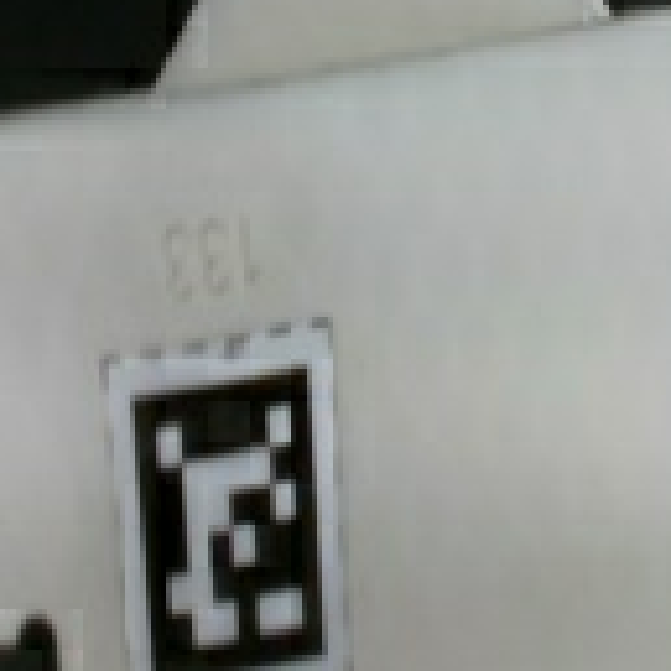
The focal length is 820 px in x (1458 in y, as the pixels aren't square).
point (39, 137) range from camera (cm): 9.2
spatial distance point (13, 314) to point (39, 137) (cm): 1.1
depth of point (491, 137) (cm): 9.1
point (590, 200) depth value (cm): 9.1
